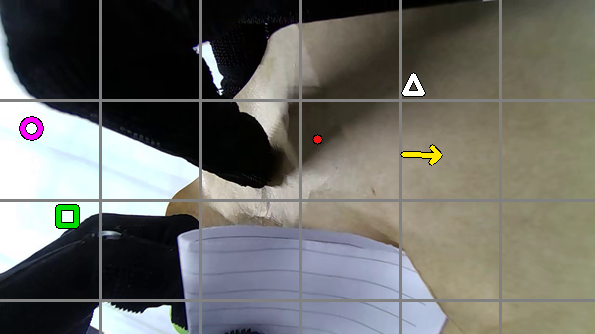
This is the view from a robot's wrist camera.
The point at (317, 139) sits 10.5 centimetres from the camera.
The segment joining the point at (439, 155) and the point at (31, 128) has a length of 82.9 centimetres.
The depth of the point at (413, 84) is 7.9 centimetres.
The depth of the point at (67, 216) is 64.8 centimetres.
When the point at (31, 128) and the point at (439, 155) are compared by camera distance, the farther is the point at (31, 128).
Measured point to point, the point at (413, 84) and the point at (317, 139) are 4.1 centimetres apart.
